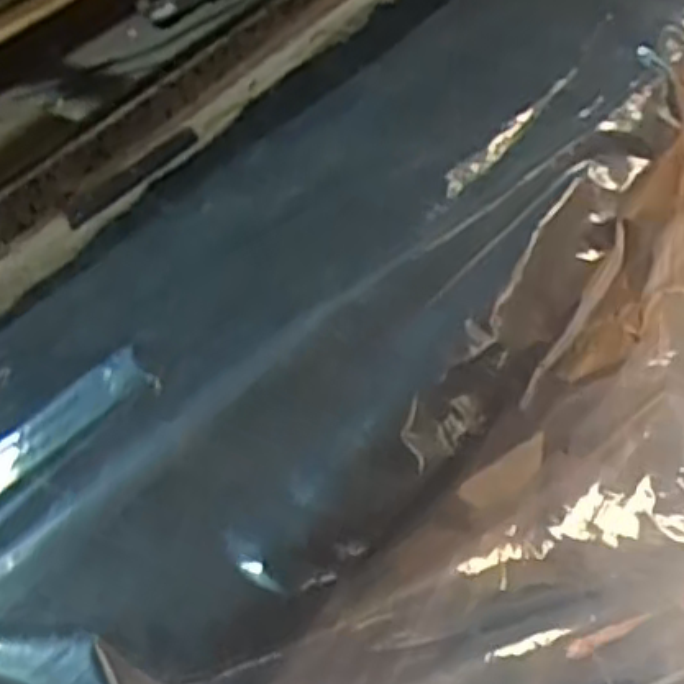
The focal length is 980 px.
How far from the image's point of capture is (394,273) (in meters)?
0.437

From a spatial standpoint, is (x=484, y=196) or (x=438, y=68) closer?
(x=484, y=196)

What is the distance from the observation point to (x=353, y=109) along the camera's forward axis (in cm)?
55.1

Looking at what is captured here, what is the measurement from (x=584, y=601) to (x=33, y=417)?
0.258 metres

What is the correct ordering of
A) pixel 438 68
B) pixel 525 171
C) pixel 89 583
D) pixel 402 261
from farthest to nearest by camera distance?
pixel 438 68, pixel 525 171, pixel 402 261, pixel 89 583

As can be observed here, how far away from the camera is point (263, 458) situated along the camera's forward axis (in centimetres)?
37.5

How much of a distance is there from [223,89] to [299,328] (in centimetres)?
21.6

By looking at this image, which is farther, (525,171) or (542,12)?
(542,12)

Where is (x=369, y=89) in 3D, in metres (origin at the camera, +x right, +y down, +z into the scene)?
(0.016, -0.142, 0.569)

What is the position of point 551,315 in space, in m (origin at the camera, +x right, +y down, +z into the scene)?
(0.098, -0.012, 0.457)

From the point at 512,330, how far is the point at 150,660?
8.40 inches

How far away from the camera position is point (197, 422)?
393 mm

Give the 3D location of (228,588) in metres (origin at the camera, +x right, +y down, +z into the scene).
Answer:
(-0.038, 0.083, 0.328)

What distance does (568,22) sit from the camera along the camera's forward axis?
0.595 metres

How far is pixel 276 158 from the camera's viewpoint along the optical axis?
20.42 inches

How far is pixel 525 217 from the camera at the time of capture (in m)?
0.471

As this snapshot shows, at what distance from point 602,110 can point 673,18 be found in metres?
0.095

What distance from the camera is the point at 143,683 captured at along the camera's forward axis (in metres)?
0.297

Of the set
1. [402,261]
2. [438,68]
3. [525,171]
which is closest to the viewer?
[402,261]

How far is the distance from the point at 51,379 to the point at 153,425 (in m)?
0.056

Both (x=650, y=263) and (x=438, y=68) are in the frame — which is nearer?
(x=650, y=263)

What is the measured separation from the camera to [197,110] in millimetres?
575

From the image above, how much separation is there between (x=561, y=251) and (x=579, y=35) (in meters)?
0.172
